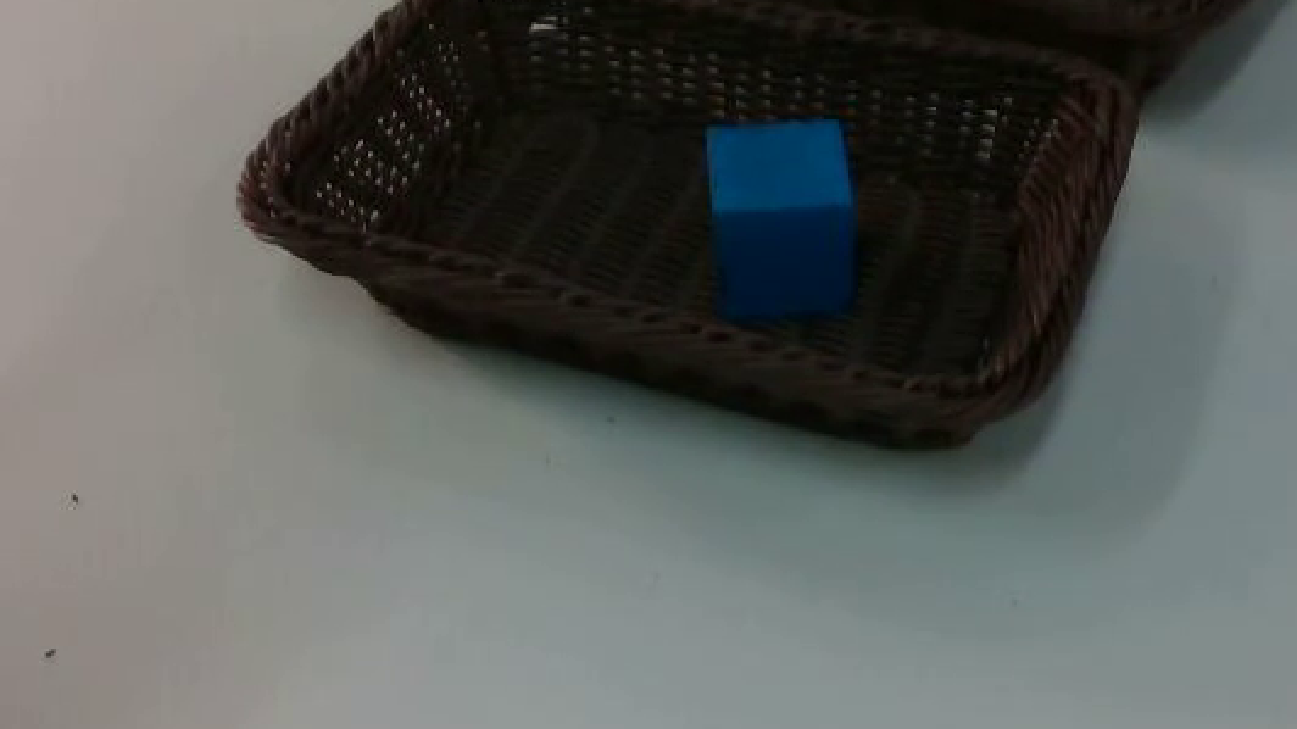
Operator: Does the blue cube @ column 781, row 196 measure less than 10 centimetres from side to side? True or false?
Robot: true
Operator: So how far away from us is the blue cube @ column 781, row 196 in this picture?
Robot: approx. 51.1 centimetres
